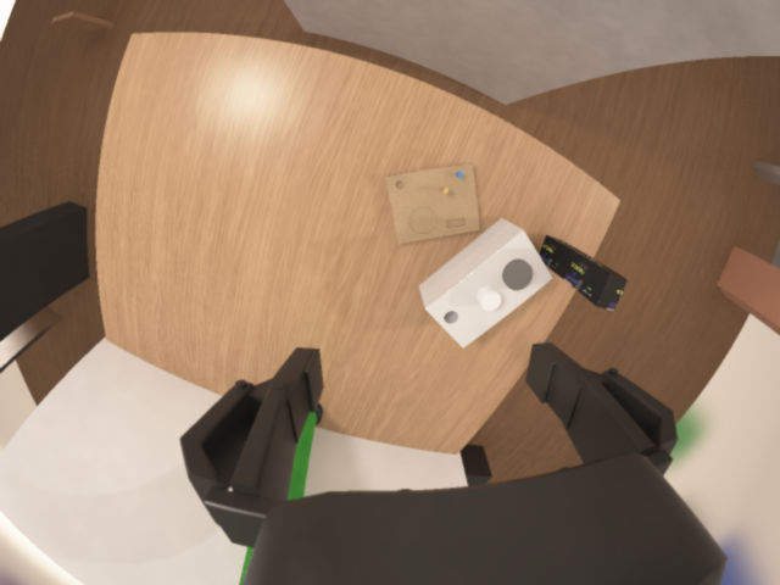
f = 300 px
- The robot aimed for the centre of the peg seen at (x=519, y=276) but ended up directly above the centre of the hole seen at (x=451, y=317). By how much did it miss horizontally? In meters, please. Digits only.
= 0.111
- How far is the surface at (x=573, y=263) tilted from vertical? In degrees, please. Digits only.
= 0
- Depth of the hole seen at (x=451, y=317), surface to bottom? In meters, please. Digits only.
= 0.021
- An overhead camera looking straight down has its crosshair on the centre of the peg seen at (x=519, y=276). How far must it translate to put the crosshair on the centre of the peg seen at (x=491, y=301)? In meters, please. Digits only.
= 0.052
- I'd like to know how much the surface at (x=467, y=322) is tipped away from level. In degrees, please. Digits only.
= 0
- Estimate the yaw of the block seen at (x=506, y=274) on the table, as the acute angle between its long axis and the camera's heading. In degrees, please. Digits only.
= 52
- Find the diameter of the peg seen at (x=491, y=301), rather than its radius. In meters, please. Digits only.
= 0.029
